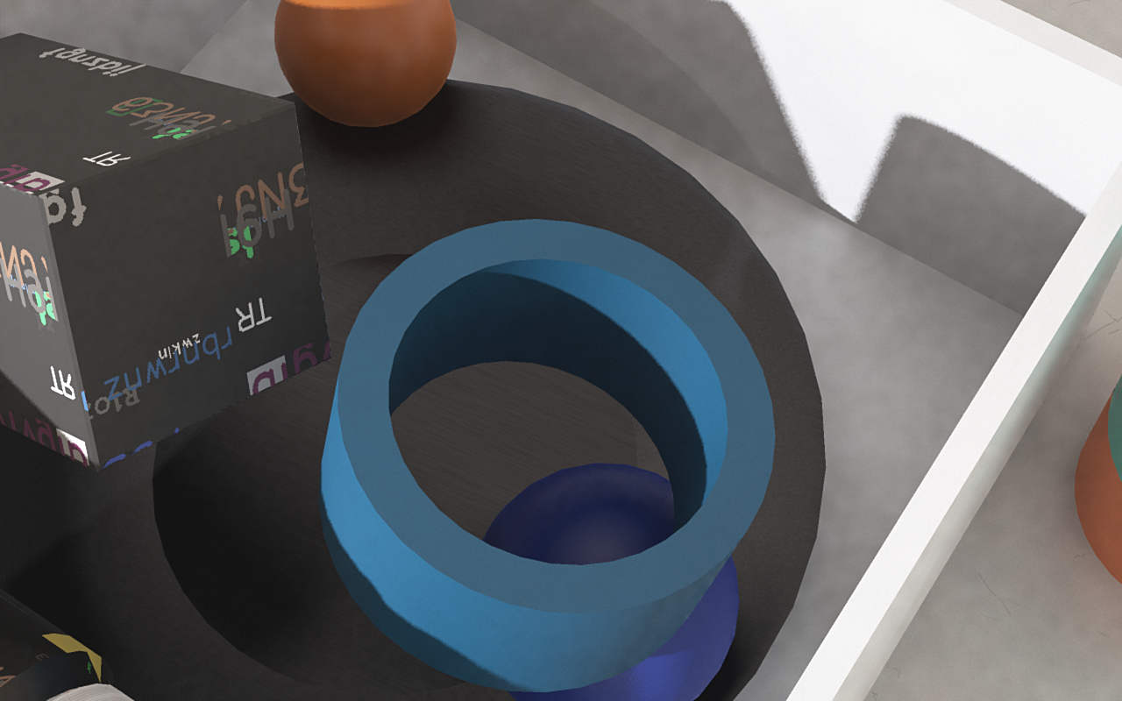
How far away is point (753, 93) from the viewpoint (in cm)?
55.8

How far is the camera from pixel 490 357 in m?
0.465

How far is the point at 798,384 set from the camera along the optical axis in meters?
0.531

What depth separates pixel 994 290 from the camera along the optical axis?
56.5 centimetres

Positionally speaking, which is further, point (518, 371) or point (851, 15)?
point (518, 371)

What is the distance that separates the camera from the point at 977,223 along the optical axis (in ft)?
1.783

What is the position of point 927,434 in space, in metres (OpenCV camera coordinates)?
(0.108, 0.025, 0.548)

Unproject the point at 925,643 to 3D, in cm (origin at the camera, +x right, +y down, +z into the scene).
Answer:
(10.2, 8.2, 52.1)

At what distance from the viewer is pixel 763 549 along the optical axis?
511 millimetres

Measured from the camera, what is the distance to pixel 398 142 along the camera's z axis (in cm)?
58.0

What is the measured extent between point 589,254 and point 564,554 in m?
0.074

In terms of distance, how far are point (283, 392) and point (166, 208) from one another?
0.481 ft

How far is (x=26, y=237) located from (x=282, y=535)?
0.515 feet

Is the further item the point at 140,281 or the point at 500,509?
the point at 500,509

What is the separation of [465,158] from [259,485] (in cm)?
12.1

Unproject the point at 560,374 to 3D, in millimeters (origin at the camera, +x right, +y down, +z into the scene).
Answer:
(0, 7, 555)

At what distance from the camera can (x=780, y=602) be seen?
499mm

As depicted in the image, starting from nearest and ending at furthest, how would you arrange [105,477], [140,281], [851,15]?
[140,281] → [851,15] → [105,477]

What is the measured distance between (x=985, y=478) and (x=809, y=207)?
0.428 ft

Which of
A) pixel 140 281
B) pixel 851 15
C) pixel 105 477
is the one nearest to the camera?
pixel 140 281

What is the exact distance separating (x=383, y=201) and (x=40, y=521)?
0.142 m

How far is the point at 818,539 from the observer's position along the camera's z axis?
53.3cm

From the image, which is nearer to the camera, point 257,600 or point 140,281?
point 140,281
